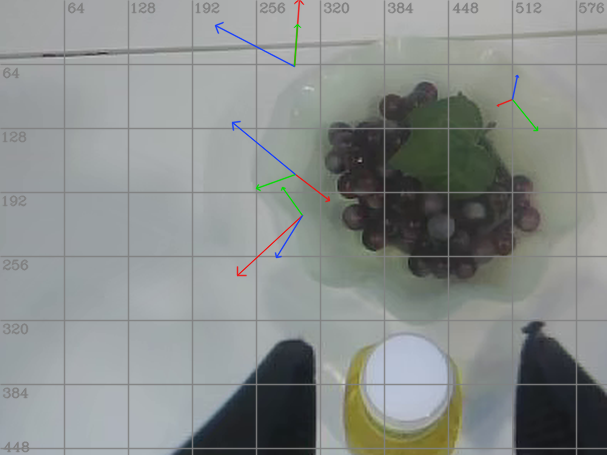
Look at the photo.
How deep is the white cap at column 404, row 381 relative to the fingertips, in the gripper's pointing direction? 17.4 centimeters
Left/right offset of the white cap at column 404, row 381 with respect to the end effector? 0.2 centimeters to the left
